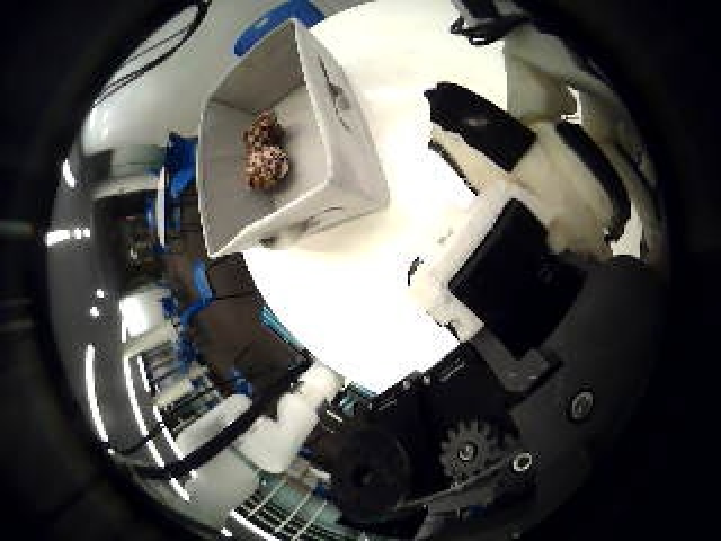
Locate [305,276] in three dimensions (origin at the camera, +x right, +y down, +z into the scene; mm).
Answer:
(-108, 18, 340)

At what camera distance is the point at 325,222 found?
22.0cm

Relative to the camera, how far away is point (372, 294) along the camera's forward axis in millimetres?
288

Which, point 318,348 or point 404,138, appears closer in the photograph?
point 404,138

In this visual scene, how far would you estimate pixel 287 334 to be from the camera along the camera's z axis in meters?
0.509

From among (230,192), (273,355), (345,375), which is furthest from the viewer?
(273,355)

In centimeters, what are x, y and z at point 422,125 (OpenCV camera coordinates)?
(9.5, -21.0, 19.4)

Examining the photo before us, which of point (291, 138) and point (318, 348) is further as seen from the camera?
point (318, 348)

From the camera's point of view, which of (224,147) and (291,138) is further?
(291,138)

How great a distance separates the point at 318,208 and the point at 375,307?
204 millimetres

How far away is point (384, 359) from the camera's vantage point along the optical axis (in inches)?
12.20

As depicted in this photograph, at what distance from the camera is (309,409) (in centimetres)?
28.1

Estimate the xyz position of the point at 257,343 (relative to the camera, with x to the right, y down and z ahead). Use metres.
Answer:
(-1.409, 1.081, 2.061)

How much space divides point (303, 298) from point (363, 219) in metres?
0.215

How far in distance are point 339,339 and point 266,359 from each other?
2437 mm

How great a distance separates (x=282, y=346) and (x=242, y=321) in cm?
82.5

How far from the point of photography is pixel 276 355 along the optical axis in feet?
6.370

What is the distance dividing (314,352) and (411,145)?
1.539 ft

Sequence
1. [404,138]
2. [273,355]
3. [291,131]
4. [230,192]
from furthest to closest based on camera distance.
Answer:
[273,355] > [291,131] > [230,192] > [404,138]

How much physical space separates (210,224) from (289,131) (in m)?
0.235

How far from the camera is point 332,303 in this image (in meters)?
0.327

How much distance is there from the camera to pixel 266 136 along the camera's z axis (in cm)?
23.3

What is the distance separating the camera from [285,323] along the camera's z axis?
1.329 ft
